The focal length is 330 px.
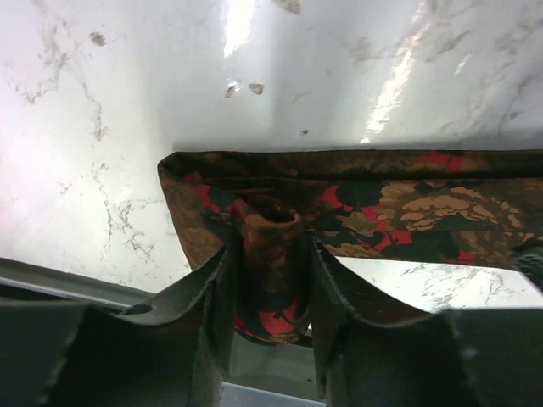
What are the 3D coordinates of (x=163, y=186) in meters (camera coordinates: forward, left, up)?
(0.153, 0.052, 0.009)

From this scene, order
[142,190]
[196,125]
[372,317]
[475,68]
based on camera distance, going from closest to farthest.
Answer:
1. [372,317]
2. [475,68]
3. [196,125]
4. [142,190]

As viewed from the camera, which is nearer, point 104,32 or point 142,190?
point 104,32

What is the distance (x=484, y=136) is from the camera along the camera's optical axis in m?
0.134

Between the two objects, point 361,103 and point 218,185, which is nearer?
point 361,103

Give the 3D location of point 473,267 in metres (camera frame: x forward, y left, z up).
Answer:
(0.189, -0.113, -0.036)

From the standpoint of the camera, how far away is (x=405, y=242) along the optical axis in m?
0.170

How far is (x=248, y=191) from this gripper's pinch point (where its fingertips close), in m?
0.027

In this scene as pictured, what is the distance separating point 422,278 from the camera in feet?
0.661

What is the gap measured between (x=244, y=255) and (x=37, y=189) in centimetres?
14.4

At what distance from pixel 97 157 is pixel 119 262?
3.70 inches

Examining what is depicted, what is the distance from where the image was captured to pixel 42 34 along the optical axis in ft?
0.423

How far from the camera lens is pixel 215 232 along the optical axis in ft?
0.502

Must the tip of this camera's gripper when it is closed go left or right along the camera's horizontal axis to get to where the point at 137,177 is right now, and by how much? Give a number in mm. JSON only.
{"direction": "left", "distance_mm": 72}

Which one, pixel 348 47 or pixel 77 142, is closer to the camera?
pixel 348 47

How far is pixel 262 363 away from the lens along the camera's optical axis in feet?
1.027

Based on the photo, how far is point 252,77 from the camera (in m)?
0.130

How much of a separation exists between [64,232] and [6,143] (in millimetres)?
69

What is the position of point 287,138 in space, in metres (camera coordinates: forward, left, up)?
(0.147, -0.005, 0.029)

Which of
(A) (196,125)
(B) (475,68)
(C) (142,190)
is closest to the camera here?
(B) (475,68)

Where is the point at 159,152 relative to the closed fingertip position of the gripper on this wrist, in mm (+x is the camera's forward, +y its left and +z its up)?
(12, 55, 44)

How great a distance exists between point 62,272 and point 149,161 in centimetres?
15.4

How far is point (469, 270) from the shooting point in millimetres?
191

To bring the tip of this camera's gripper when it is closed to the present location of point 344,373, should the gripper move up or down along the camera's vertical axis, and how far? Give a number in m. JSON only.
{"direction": "down", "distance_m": 0.018}

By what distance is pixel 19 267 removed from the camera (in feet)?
0.844

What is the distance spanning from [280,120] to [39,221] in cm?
17.7

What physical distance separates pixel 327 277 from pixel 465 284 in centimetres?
14.5
